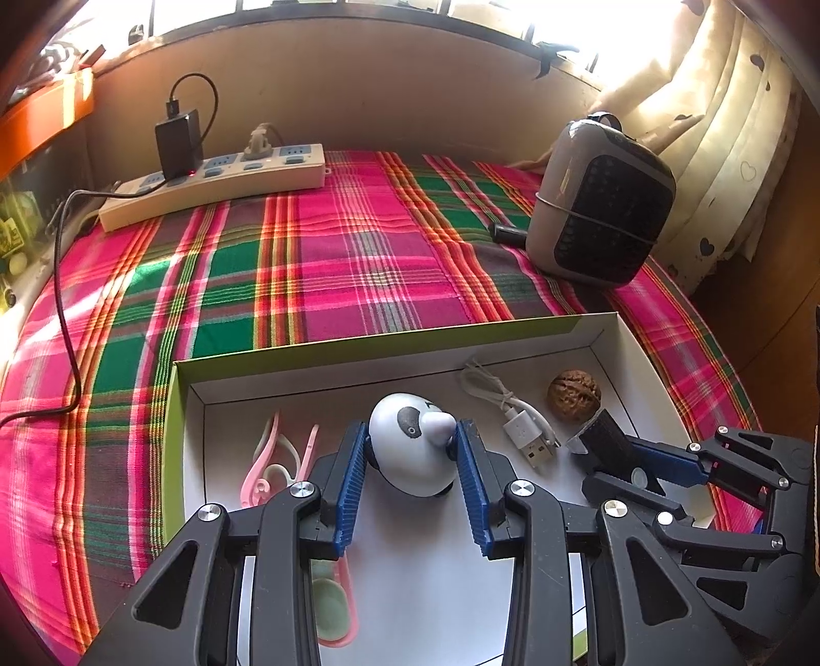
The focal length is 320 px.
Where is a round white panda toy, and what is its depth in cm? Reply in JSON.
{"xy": [410, 451], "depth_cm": 10.9}
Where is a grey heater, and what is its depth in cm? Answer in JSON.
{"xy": [600, 204], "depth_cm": 17.7}
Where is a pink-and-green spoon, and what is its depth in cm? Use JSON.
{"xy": [331, 610], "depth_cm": 7.2}
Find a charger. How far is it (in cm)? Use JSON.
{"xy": [179, 145], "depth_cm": 19.0}
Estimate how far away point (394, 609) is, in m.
0.091
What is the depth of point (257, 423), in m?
0.127
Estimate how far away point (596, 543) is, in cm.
6.0
